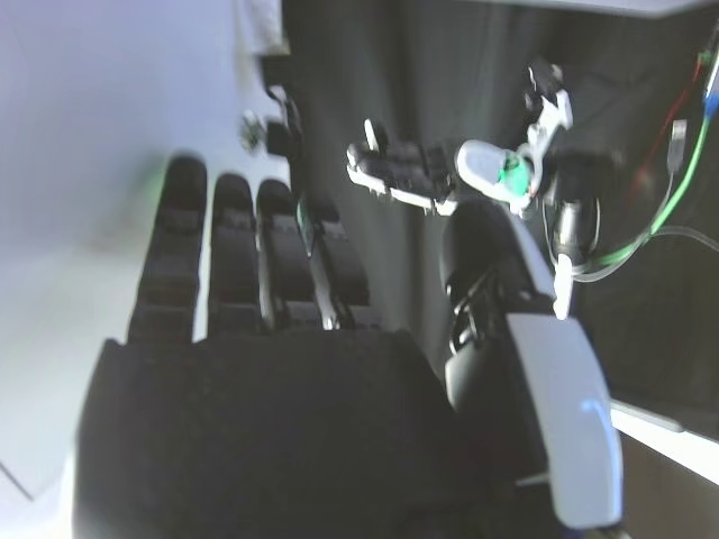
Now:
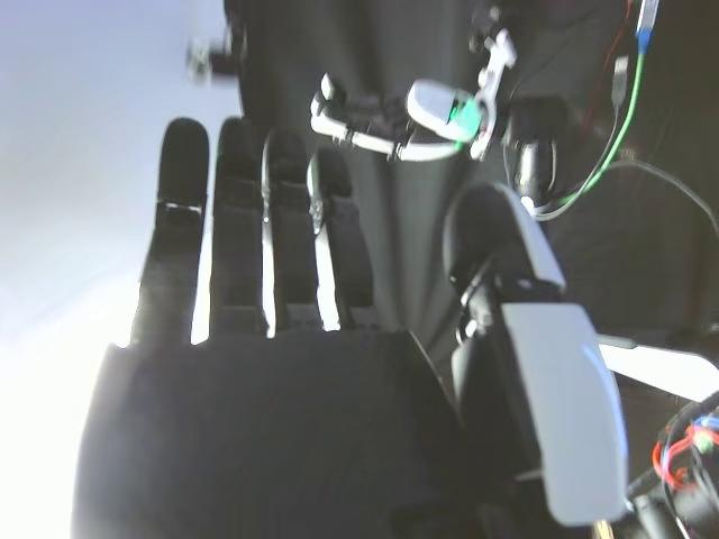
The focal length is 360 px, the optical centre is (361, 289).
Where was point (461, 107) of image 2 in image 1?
[512, 169]
